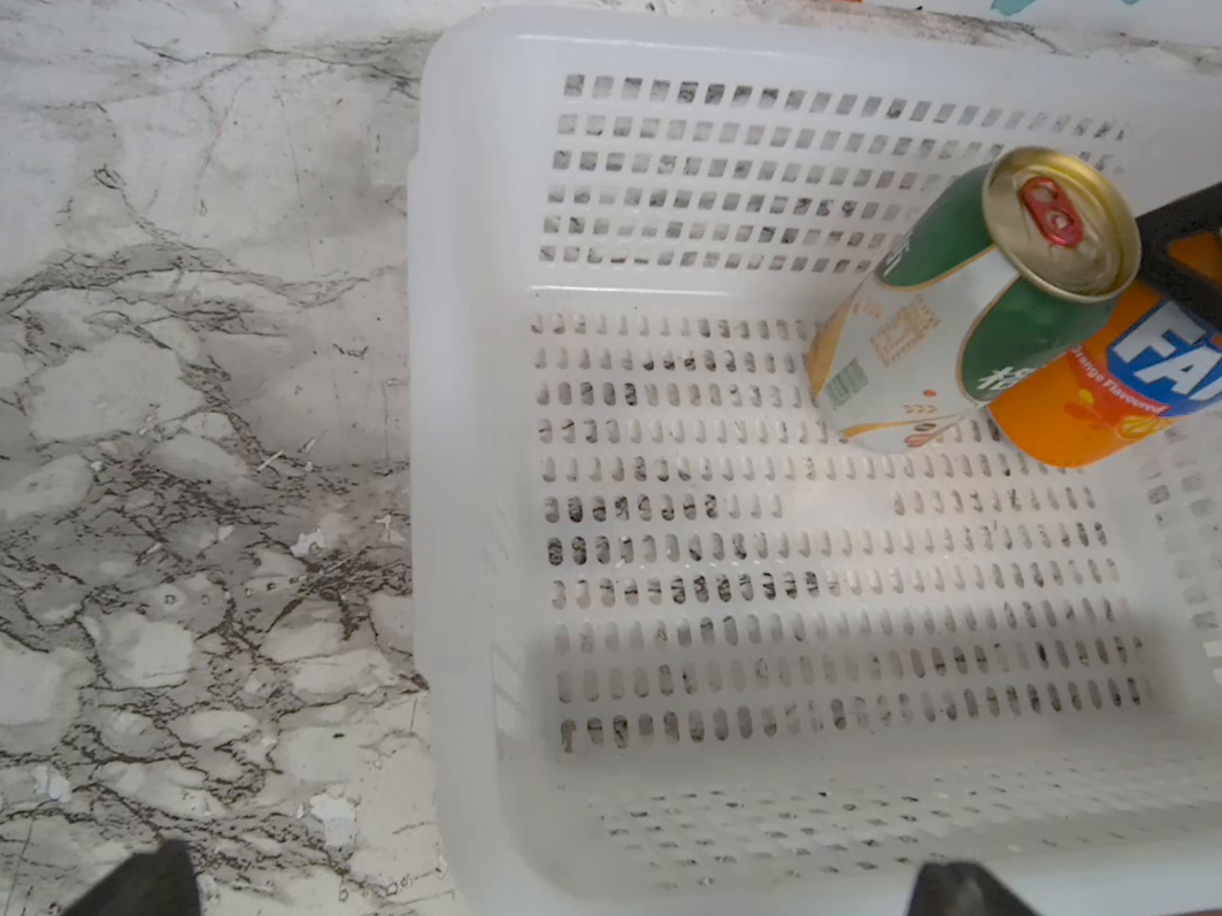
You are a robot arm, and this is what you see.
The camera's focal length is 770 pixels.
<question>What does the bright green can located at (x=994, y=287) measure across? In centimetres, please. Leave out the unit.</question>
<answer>5.9</answer>
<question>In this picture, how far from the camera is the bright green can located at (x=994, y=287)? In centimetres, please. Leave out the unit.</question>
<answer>23.9</answer>
